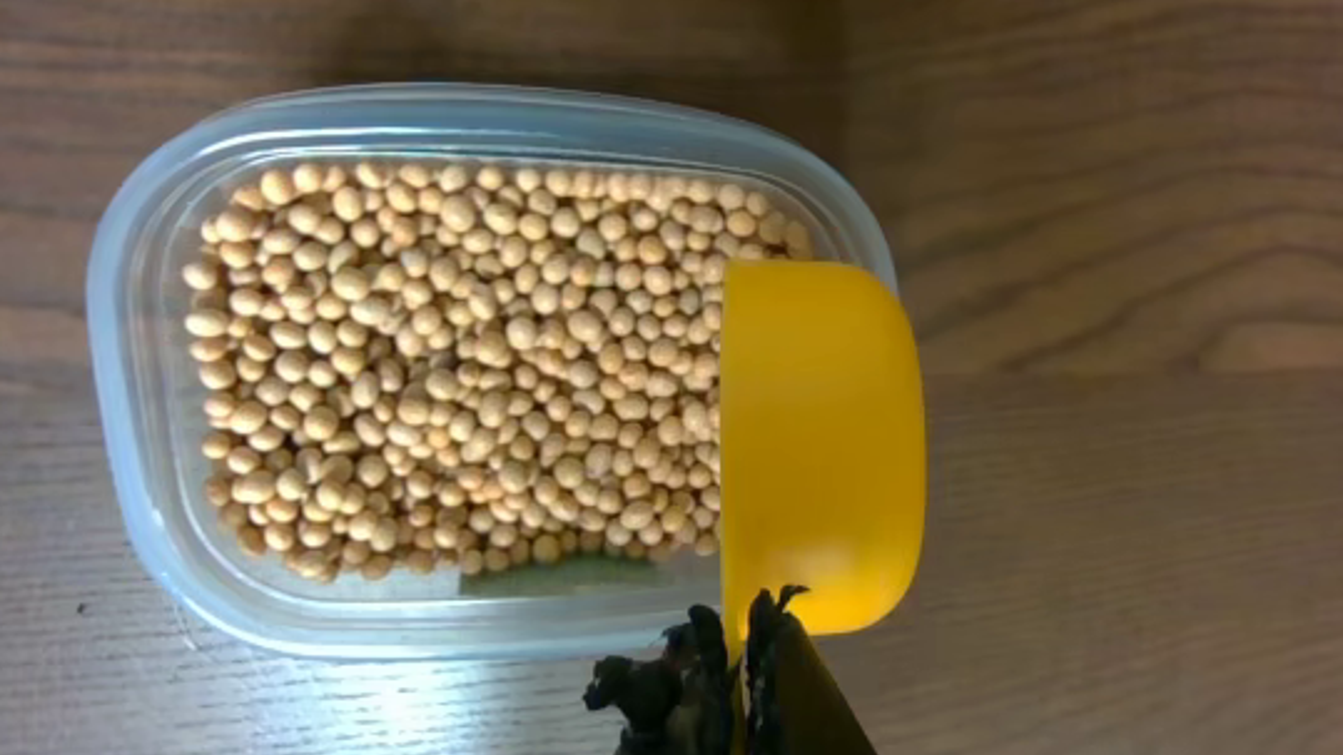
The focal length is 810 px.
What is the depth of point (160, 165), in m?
0.143
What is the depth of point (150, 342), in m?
0.155
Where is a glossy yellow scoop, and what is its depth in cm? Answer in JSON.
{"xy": [823, 407], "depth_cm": 10.8}
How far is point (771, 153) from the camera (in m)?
0.166
